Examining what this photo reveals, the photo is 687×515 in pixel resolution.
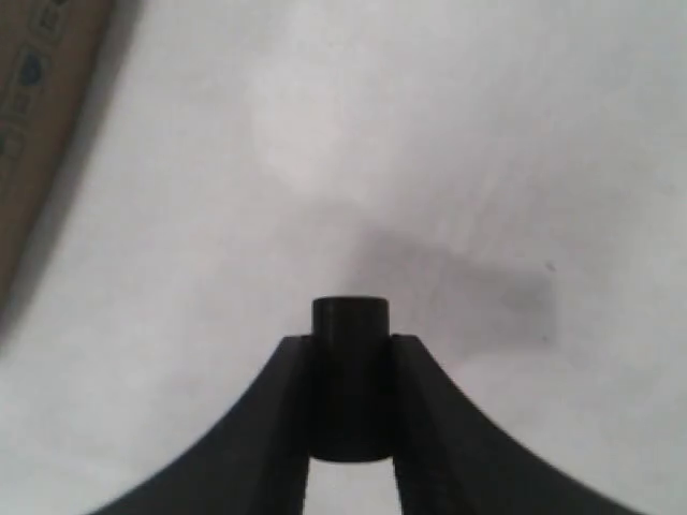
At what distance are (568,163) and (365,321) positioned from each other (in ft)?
0.252

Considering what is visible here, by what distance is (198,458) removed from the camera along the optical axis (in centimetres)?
7.1

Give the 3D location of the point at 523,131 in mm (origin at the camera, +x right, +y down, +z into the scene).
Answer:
(49, -28, 146)

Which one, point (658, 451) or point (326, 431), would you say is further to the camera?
point (658, 451)

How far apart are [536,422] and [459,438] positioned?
0.274ft

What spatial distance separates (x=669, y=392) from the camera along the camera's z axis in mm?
145

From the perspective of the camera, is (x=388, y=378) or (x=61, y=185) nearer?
(x=388, y=378)

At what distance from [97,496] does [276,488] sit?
0.118 metres

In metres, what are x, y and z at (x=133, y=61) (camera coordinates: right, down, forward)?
(-0.061, -0.050, 0.154)

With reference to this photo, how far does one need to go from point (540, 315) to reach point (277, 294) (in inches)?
2.89

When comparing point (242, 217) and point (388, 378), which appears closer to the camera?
point (388, 378)

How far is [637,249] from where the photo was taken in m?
0.144

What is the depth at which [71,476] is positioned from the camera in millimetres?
156

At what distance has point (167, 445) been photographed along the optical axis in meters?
0.154

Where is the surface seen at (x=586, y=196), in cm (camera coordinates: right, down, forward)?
(6.6, -1.0, 14.5)

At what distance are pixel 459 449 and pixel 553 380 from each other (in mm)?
85

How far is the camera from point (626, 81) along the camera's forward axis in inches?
5.66

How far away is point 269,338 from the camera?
0.152 metres

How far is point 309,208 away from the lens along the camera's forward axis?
150mm

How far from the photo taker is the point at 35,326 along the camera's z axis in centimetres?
15.6

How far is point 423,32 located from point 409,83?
0.014 metres
